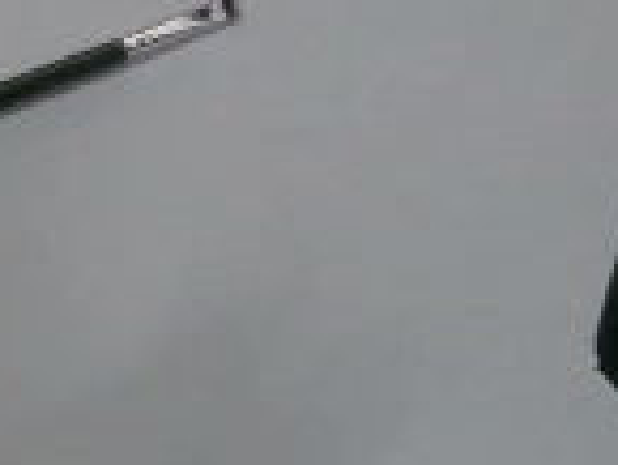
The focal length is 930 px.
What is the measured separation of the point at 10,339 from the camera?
17.9cm

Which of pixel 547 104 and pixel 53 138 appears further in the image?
pixel 547 104

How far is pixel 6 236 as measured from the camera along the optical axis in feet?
0.629

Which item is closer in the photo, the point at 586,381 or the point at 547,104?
the point at 586,381

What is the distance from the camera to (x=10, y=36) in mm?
223

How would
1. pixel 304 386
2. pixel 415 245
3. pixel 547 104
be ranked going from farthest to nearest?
pixel 547 104
pixel 415 245
pixel 304 386

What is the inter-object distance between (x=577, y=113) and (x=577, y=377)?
73mm

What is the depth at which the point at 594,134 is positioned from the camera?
0.802 ft

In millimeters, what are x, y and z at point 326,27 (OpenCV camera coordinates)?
(3, -53, 247)

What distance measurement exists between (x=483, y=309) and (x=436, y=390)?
0.023 metres

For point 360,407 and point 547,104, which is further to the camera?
point 547,104

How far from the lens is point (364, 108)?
23.4cm

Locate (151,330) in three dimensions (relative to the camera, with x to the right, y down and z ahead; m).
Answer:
(-0.033, 0.020, 0.188)

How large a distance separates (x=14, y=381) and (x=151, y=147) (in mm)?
66

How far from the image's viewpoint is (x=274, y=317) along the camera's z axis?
19.7 centimetres

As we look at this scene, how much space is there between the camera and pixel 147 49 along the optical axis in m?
0.230

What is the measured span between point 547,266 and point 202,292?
3.05 inches

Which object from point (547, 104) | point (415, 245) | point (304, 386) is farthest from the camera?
point (547, 104)

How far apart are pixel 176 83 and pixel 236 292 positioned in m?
0.059

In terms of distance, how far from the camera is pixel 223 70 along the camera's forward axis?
0.231 metres

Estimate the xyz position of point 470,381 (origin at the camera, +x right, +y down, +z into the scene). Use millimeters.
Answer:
(31, 31, 199)

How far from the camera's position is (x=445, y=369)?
199 mm

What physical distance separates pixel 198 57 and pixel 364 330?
8.1cm
